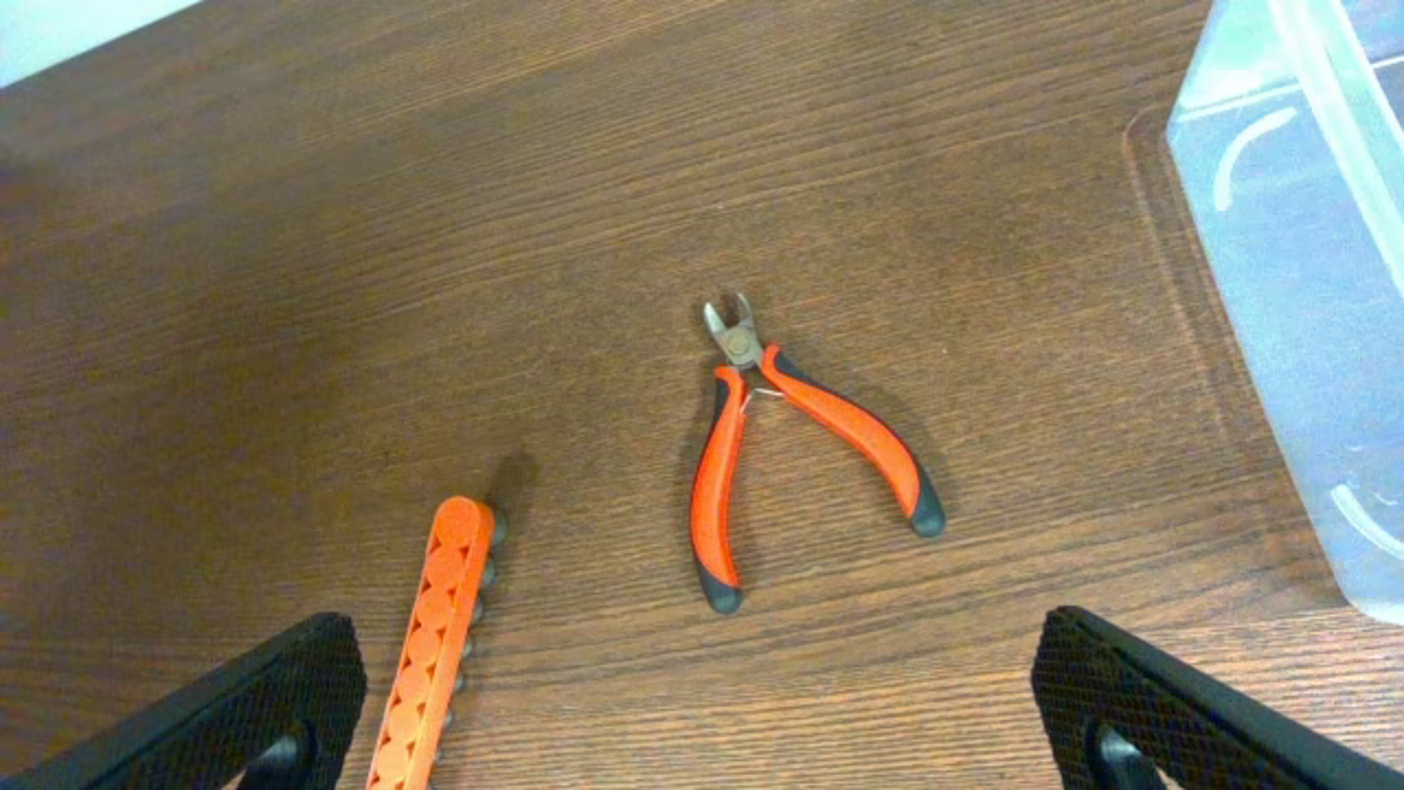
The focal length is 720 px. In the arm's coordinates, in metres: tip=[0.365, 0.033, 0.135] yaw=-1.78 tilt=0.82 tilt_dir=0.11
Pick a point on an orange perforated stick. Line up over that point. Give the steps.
Orange perforated stick: pixel (466, 534)
Spot straight below the gripper: (842, 638)
Gap right in the picture ≈ -0.128 m
Gap up in the picture ≈ 0.034 m
Picture right, in the arm's axes = (cos(yaw), sin(yaw)) = (cos(-1.78), sin(-1.78)) = (-0.208, -0.978)
Picture up, in the arm's axes = (-sin(yaw), cos(yaw)) = (0.978, -0.208)
Move = gap right × picture right + gap up × picture up = -0.128 × (-0.208, -0.978) + 0.034 × (0.978, -0.208) = (0.060, 0.118) m
Goal = tip + move = (0.365, 0.033) + (0.060, 0.118) = (0.425, 0.151) m
Length of the move = √(0.060² + 0.118²) = 0.132 m
Lined up before moving (within 0.02 m)? 0.132 ≥ 0.02, so no
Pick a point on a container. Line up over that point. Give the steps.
Container: pixel (1284, 132)
Spot straight below the gripper: (842, 638)
Gap right in the picture ≈ 0.114 m
Gap up in the picture ≈ 0.109 m
Picture right, in the arm's axes = (cos(yaw), sin(yaw)) = (cos(-1.78), sin(-1.78)) = (-0.208, -0.978)
Picture up, in the arm's axes = (-sin(yaw), cos(yaw)) = (0.978, -0.208)
Move = gap right × picture right + gap up × picture up = 0.114 × (-0.208, -0.978) + 0.109 × (0.978, -0.208) = (0.083, -0.134) m
Goal = tip + move = (0.365, 0.033) + (0.083, -0.134) = (0.448, -0.101) m
Length of the move = √(0.083² + (-0.134)²) = 0.158 m
Lined up before moving (within 0.02 m)? 0.158 ≥ 0.02, so no
